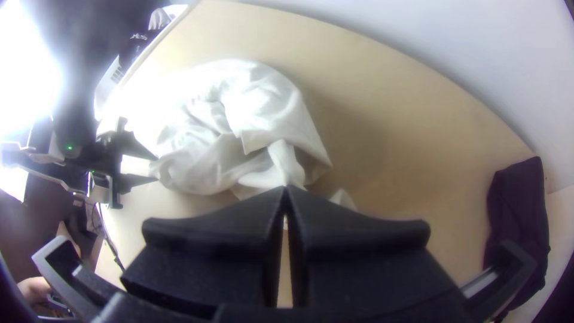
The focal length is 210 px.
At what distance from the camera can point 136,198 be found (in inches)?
13.96

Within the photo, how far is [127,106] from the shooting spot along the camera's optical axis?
1.571 feet

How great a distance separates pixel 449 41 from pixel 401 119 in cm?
25.2

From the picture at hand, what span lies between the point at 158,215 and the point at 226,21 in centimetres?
51.2

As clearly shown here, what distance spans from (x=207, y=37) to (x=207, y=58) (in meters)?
0.093

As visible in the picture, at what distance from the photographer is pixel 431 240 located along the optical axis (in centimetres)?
21.8

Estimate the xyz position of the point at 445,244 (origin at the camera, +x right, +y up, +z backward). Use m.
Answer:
(0.239, -0.163, -0.208)

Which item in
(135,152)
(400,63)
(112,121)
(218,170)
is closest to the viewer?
(218,170)

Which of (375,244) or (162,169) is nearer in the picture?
(375,244)

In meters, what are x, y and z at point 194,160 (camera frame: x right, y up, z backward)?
(-0.129, -0.032, -0.264)

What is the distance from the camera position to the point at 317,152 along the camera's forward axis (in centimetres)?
26.0

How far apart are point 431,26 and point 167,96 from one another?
2.082 ft

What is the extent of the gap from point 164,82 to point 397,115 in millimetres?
542

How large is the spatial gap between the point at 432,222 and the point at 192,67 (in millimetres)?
583

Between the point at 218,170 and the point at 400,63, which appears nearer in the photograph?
the point at 218,170

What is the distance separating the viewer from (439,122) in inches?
10.87

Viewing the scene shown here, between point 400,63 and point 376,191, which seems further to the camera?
point 400,63

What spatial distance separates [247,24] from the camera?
1.521 feet

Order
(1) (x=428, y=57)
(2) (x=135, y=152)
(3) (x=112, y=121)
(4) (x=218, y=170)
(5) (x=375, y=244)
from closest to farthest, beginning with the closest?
(5) (x=375, y=244) → (4) (x=218, y=170) → (2) (x=135, y=152) → (1) (x=428, y=57) → (3) (x=112, y=121)

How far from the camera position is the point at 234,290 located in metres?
0.030

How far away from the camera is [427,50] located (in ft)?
1.228

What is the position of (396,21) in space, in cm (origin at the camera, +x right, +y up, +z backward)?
(25.6, 27.1, -37.6)

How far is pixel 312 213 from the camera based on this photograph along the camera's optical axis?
0.061m
